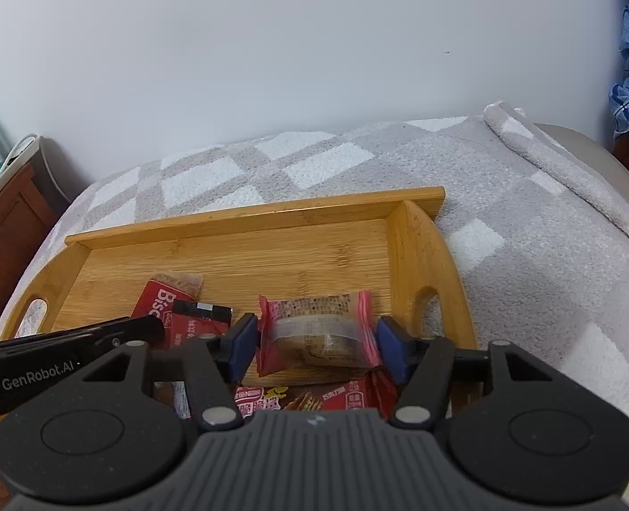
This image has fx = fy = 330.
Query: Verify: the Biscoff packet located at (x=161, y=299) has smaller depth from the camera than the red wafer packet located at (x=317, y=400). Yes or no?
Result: no
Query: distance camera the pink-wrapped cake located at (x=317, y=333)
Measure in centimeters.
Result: 13.5
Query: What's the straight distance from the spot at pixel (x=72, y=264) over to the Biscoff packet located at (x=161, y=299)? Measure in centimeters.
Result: 16.5
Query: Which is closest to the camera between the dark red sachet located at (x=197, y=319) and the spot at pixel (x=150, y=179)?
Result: dark red sachet located at (x=197, y=319)
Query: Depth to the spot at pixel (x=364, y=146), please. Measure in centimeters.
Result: 34.4
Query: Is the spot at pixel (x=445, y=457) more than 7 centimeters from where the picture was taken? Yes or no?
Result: no
